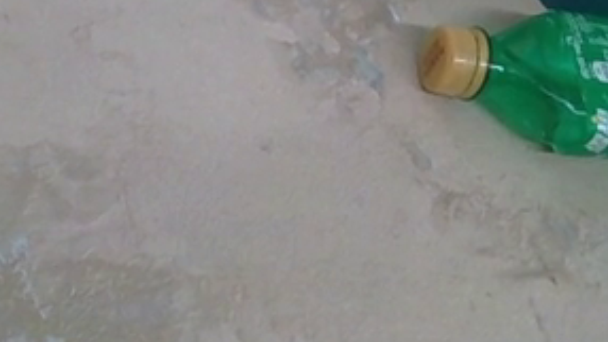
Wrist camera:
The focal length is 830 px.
Pushing the green bottle located at 581,83 from its right side in the image, would it travel toward the edge or the middle of the photo?
the middle
Suppose the green bottle located at 581,83 and the yellow cap located at 453,60 switched positions. On which side of the yellow cap located at 453,60 would the green bottle located at 581,83 then be, right or left?
left
